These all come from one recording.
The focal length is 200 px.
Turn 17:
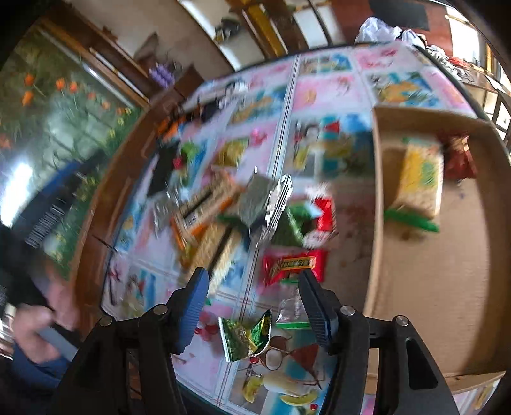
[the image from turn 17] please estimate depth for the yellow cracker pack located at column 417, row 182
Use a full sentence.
From where the picture was taken, the yellow cracker pack located at column 417, row 182 is about 5.5 in away.
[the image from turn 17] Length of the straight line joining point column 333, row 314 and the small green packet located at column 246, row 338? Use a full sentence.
The vector from point column 333, row 314 to the small green packet located at column 246, row 338 has a length of 4.9 in.
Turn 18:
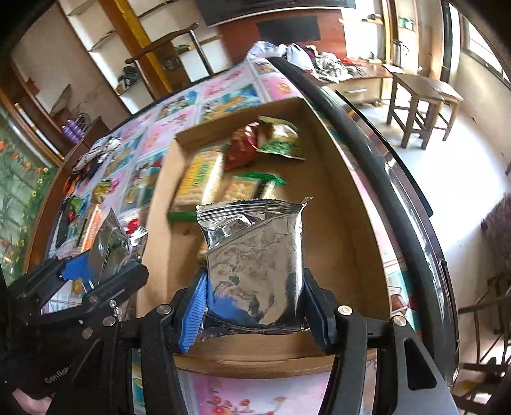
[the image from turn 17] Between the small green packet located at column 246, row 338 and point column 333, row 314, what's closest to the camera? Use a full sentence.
Between the small green packet located at column 246, row 338 and point column 333, row 314, the one closer to the camera is point column 333, row 314.
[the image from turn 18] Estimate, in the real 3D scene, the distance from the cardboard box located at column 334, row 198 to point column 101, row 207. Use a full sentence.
Measured in 3D, the distance from the cardboard box located at column 334, row 198 to point column 101, row 207 is 15.8 in.
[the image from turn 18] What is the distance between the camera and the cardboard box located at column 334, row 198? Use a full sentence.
From where the picture was taken, the cardboard box located at column 334, row 198 is about 7.2 in away.
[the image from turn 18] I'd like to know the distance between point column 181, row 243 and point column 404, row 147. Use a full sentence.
In the real scene, point column 181, row 243 and point column 404, row 147 are separated by 60.1 in, point to point.
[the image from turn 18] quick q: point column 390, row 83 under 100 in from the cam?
Yep
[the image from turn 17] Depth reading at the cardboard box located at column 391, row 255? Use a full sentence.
The cardboard box located at column 391, row 255 is at a depth of 6.0 in.
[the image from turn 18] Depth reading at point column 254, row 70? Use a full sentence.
From where the picture was taken, point column 254, row 70 is about 15.5 in away.
